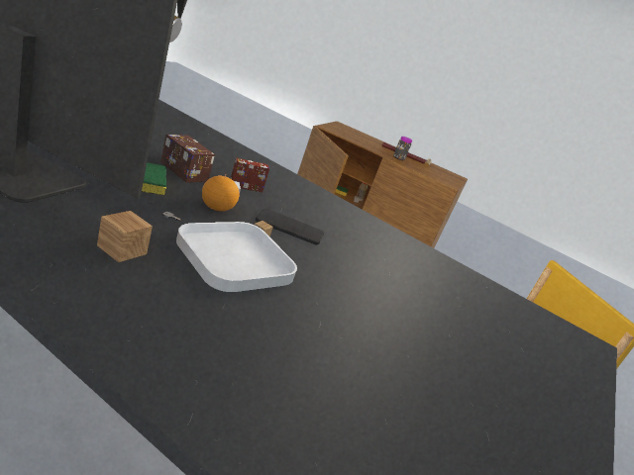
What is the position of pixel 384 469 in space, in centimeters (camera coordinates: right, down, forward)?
(8.9, 30.4, 66.0)

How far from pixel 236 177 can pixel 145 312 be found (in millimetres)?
592

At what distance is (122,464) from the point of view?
5.163ft

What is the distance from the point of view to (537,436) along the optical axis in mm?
820

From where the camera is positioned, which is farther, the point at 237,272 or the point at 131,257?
the point at 237,272

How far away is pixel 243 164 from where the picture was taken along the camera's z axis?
1289mm

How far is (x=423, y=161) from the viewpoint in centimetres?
269.2

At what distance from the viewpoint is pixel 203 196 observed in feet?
3.722

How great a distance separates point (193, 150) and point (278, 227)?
289 millimetres

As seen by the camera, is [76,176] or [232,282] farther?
[76,176]

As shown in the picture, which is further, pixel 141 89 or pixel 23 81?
pixel 23 81

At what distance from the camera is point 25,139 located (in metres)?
0.970

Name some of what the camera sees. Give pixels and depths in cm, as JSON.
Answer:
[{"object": "box", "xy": [187, 157], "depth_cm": 122.5}]

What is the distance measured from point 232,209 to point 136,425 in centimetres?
64.6

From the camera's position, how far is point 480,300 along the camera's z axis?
119.8 centimetres

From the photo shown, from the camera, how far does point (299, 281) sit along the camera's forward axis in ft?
3.301

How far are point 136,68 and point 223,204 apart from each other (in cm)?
36.9

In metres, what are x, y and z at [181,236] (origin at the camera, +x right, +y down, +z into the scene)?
(-0.258, -0.003, 0.964)
